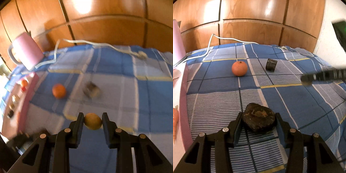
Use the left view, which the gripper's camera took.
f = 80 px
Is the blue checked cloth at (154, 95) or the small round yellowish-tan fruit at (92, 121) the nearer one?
small round yellowish-tan fruit
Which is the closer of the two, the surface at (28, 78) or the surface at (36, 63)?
surface at (28, 78)
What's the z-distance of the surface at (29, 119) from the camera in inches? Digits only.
7.8
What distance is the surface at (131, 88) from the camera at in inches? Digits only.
7.5
